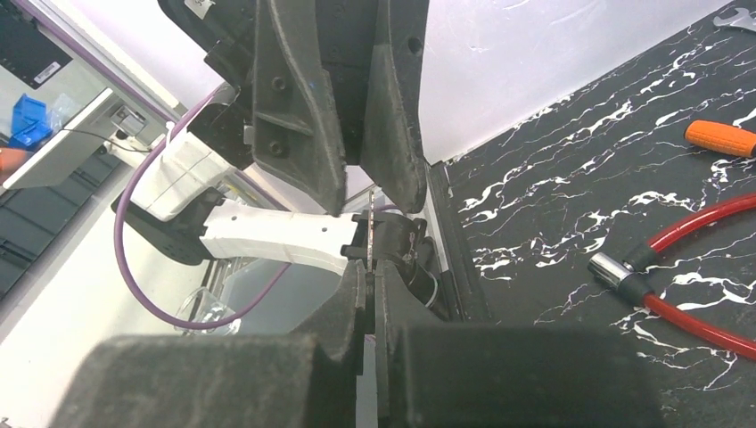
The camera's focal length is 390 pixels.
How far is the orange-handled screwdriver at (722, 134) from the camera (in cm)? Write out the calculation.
True span ≈ 2.8 cm
Edge pixels: (718, 152), (725, 124)
Apparent span = √((725 - 718)² + (152 - 124)²) = 29 px
Distance from the camera = focal length × true span / apparent span = 390 × 2.8 / 29 = 37.7 cm
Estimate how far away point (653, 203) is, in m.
0.410
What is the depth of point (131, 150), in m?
0.825
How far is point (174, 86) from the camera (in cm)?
63.2
